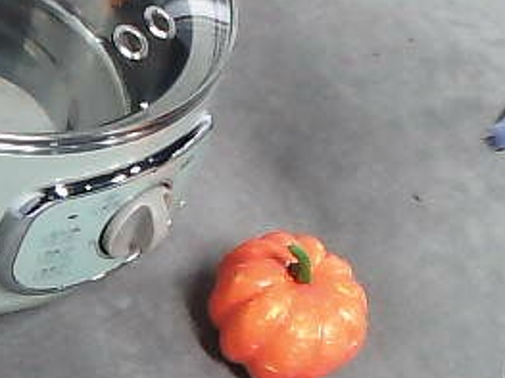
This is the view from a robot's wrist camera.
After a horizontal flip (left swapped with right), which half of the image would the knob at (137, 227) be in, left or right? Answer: Right
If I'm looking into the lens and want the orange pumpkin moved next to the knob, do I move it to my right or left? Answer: Right
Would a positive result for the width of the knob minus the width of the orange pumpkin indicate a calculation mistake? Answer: Yes
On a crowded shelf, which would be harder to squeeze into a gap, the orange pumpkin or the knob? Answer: The orange pumpkin
